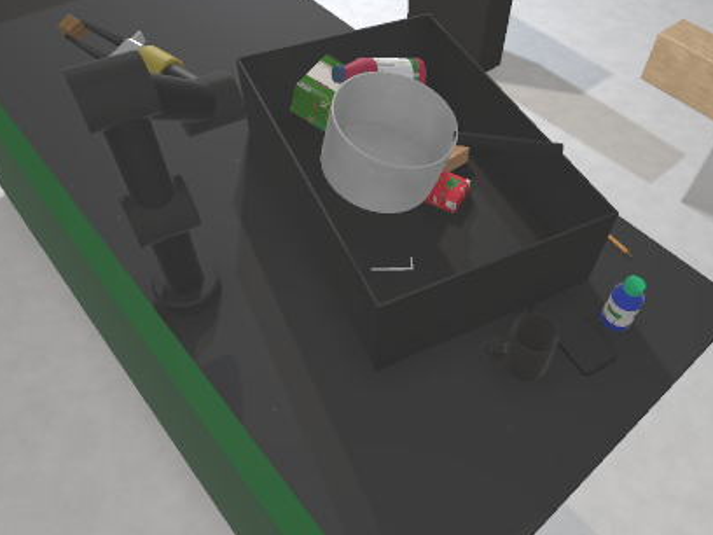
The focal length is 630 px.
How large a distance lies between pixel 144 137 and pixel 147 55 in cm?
21.2

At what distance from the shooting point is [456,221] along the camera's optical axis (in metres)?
1.119

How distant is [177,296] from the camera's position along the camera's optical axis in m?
0.989

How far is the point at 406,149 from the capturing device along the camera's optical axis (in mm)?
1067

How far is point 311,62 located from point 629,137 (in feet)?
4.935

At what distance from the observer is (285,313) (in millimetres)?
1008

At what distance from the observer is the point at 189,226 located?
34.66 inches

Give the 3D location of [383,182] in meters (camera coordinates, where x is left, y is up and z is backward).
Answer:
(-0.041, 0.126, -0.923)

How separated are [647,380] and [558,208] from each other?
311 mm

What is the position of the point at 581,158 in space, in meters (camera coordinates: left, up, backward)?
(-0.802, 0.390, -2.163)

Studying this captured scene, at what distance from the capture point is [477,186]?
1173 mm

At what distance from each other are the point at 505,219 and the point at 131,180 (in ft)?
2.083

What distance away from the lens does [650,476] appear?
1.481m

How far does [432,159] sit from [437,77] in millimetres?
321

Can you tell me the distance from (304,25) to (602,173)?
118.2 centimetres

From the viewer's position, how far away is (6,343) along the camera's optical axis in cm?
174.1

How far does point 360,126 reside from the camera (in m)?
1.072

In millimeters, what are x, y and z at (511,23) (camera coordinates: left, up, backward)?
(-688, 1084, -2695)
